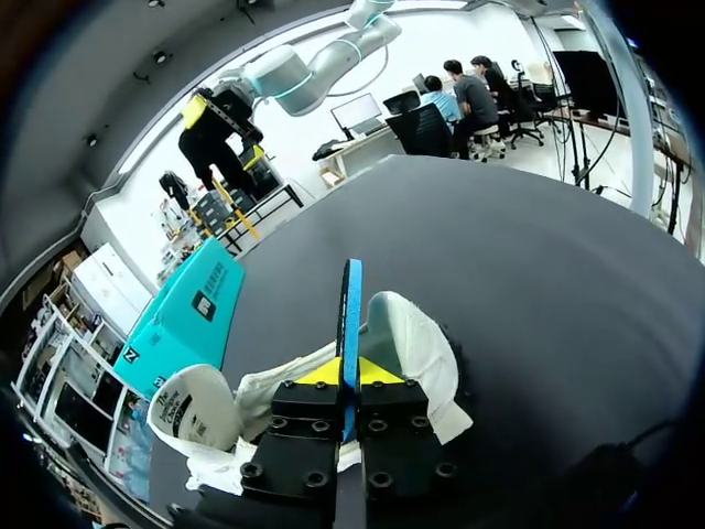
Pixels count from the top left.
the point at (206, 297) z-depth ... 0.43 meters
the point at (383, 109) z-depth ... 2.63 meters
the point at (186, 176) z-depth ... 2.44 meters
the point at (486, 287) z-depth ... 0.22 meters
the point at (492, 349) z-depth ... 0.17 meters
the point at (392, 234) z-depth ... 0.40 meters
